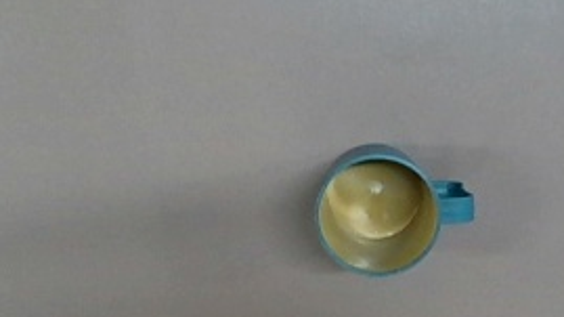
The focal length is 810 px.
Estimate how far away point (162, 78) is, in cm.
60.0
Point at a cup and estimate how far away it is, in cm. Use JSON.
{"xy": [382, 213], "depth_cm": 61.9}
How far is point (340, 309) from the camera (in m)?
0.647
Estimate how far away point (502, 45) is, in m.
0.592
